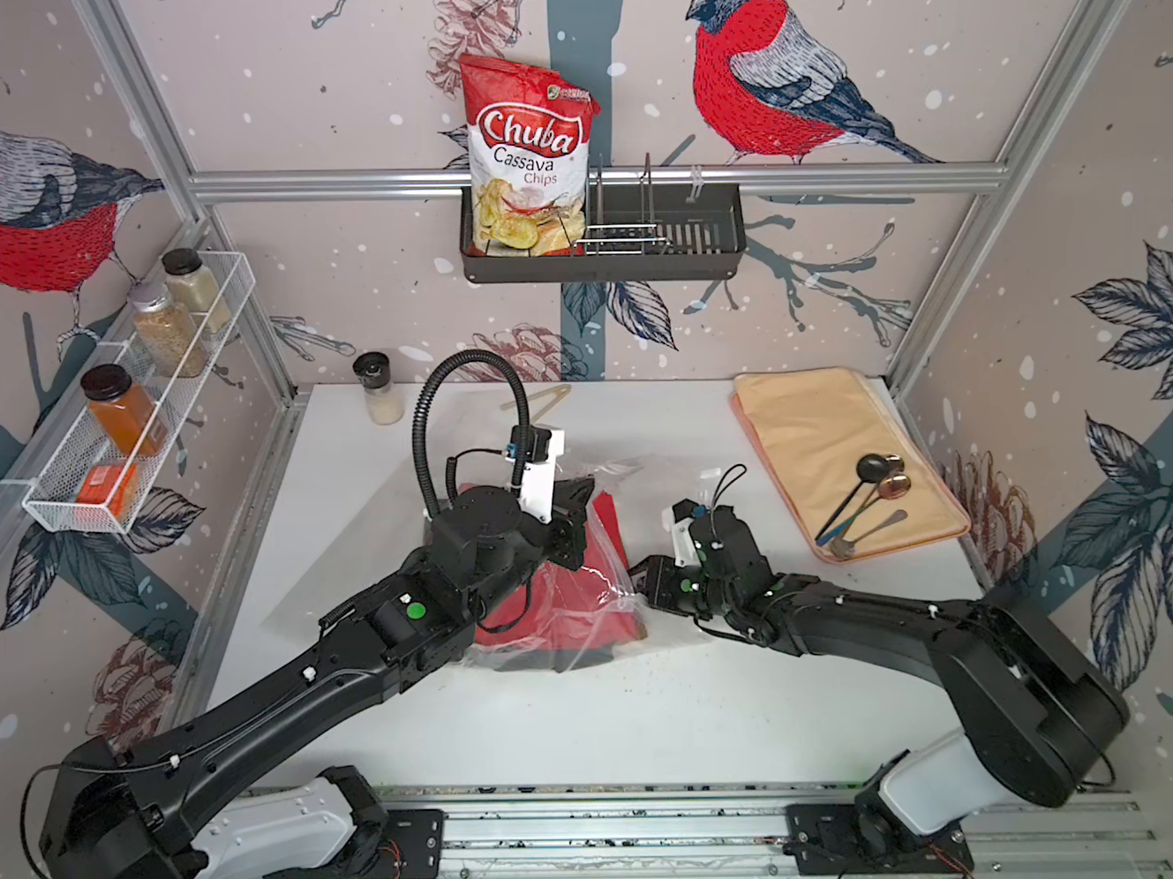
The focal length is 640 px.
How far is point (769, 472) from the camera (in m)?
1.092
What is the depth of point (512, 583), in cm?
59.0
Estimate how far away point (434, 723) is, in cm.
86.4
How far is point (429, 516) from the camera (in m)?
0.526
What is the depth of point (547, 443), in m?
0.609
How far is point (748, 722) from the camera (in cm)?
83.9
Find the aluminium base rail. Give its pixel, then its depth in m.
(632, 862), 0.735 m
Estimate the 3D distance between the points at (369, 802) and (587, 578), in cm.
32.7
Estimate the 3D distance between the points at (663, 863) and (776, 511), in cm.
54.5
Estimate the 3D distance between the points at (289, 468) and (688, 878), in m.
0.858
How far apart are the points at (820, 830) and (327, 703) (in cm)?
60.6
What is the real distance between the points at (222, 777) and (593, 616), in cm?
42.2
